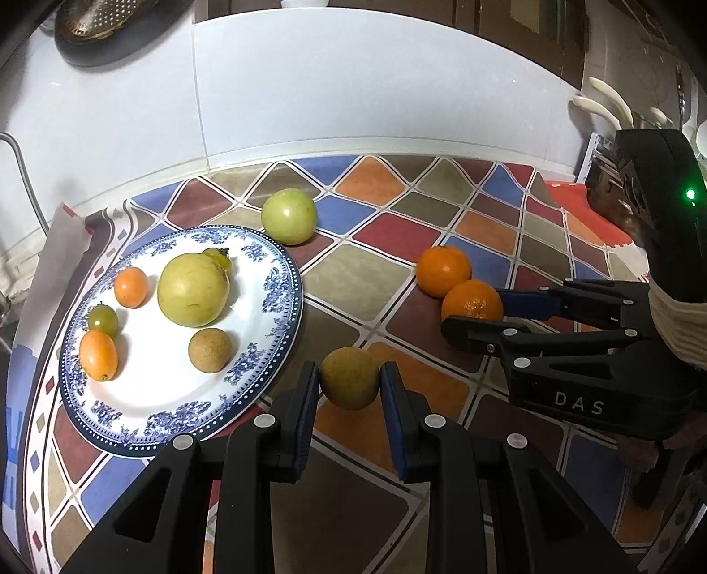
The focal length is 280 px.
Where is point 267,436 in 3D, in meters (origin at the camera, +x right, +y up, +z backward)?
(-0.025, -0.043, -0.068)

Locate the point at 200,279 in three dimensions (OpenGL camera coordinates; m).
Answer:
(-0.093, 0.006, -0.148)

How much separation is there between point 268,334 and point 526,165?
1.622 feet

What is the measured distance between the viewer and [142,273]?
0.177 meters

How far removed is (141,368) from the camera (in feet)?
0.453

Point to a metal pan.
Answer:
(607, 183)

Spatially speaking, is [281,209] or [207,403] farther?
[281,209]

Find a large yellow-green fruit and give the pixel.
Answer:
(192, 288)

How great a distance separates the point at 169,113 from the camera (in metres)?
0.225

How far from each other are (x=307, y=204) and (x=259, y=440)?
19.4cm

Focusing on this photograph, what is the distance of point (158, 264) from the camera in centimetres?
21.1

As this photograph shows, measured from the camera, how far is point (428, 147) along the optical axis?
352 millimetres

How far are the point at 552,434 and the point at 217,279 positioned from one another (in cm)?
23.2

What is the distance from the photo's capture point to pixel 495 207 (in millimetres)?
328

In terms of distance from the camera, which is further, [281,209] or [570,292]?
[281,209]

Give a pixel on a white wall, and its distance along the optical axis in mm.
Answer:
(352,84), 273 mm

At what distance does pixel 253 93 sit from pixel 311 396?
32.6 centimetres

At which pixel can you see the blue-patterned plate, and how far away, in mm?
[280, 309], 171 mm

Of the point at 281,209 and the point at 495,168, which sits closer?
the point at 281,209

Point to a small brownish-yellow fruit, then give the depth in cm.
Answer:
[350,374], 10.9 cm

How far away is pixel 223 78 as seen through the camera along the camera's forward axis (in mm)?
223

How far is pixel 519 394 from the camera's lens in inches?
3.25
